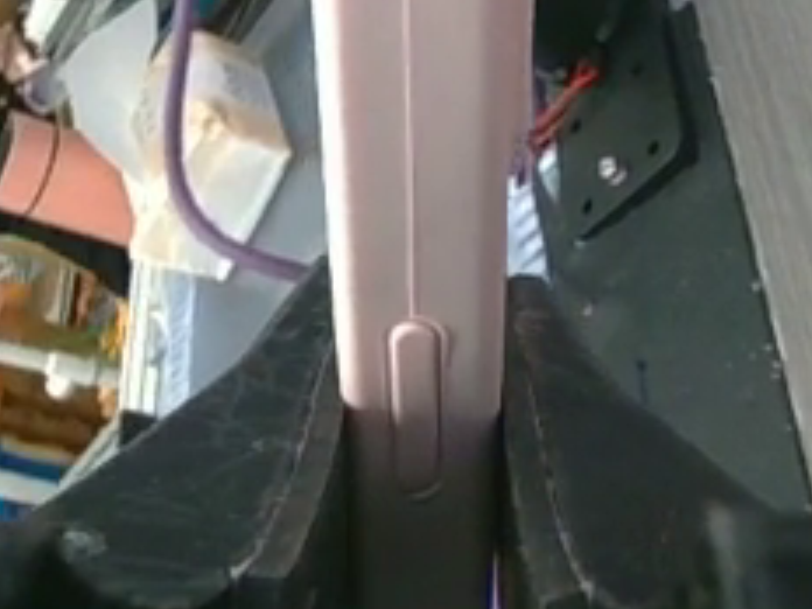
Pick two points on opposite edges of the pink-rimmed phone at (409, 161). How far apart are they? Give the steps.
Actual size ~ 1.2 cm
Edges: (323, 161), (512, 161)
Size in pixels = 512 - 323 = 189 px
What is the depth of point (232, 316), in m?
0.831
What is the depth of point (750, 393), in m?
0.433
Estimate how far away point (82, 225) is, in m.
0.916
